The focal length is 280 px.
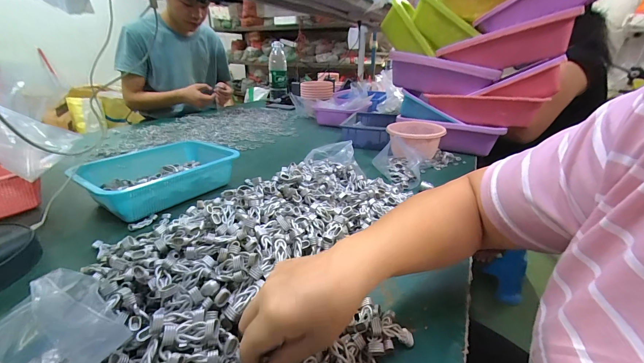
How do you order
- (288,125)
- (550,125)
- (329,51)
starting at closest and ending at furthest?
(550,125), (288,125), (329,51)

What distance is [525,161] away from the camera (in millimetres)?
266

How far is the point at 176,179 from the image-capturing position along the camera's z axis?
517 mm

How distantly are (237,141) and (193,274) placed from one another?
2.349 ft

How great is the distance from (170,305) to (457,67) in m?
0.727

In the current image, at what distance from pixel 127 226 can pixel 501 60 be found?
2.750 feet

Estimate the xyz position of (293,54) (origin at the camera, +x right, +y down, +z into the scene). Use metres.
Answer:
(-0.264, -1.182, 2.654)

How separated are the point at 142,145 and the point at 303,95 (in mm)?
651

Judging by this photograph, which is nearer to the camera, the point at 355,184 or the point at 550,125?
the point at 355,184

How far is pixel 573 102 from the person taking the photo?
875 mm

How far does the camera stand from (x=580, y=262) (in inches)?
8.23

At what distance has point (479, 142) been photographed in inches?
29.94

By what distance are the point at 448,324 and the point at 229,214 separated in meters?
0.297

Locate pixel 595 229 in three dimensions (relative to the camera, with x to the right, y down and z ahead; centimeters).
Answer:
(18.8, 3.3, 19.6)

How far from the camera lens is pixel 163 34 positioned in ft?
4.137

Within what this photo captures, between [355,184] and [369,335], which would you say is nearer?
[369,335]

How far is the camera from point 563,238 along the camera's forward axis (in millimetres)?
236

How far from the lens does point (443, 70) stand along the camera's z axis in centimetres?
68.1

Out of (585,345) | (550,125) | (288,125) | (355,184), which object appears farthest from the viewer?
(288,125)

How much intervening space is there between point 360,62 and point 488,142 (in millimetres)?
1100

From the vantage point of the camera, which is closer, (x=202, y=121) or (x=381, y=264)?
(x=381, y=264)

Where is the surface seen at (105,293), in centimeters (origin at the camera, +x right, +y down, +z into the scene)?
(-22.0, 11.4, 28.9)

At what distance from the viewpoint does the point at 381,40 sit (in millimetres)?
2174
